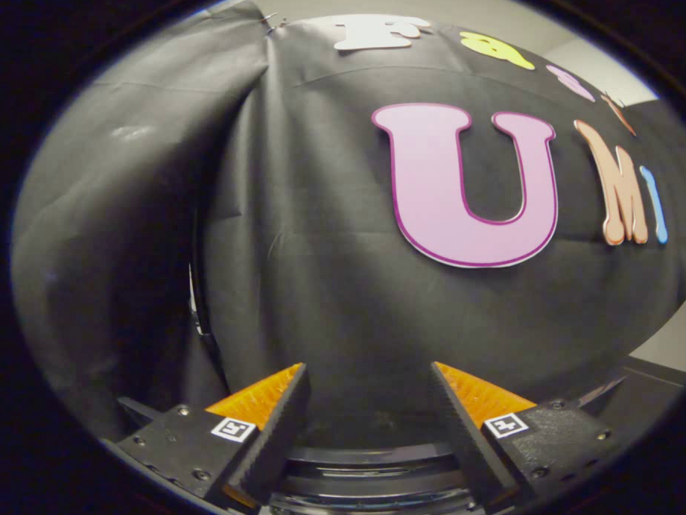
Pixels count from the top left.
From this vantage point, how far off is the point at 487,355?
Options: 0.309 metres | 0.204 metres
0.309 metres
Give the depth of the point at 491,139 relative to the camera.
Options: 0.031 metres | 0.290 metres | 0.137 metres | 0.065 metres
0.290 metres
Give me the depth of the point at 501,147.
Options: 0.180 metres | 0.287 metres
0.287 metres
